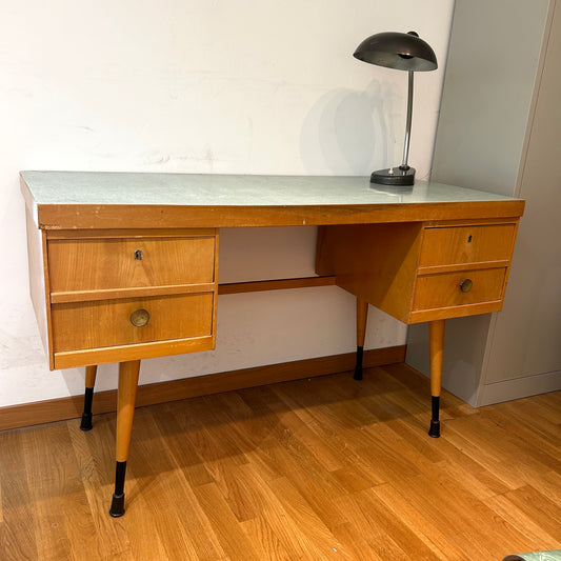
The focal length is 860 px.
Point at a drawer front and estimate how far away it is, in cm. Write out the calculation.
Location: (129, 263)
Edge pixels: (49, 265), (214, 259)
Apparent span = √((214 - 49)² + (265 - 259)²) = 165 px
Real span ≈ 39.4 cm
Depth = focal length · real span / apparent span = 860 · 39.4 / 165 = 205.4 cm
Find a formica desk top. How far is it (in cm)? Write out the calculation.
Location: (240, 201)
Edge pixels: (25, 197), (522, 205)
Apparent span = √((522 - 25)² + (205 - 197)²) = 497 px
Real span ≈ 130.1 cm
Depth = focal length · real span / apparent span = 860 · 130.1 / 497 = 225.1 cm
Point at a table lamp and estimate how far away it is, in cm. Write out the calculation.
Location: (398, 60)
Edge pixels: (398, 33), (398, 184)
Apparent span = 184 - 33 = 151 px
Real span ≈ 44.5 cm
Depth = focal length · real span / apparent span = 860 · 44.5 / 151 = 253.4 cm
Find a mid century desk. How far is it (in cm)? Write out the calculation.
Location: (168, 260)
Edge pixels: (29, 277), (514, 239)
Apparent span = √((514 - 29)² + (277 - 239)²) = 486 px
Real span ≈ 123.3 cm
Depth = focal length · real span / apparent span = 860 · 123.3 / 486 = 218.2 cm
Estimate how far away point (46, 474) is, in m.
2.454
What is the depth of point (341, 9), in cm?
277.9
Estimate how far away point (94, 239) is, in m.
2.011
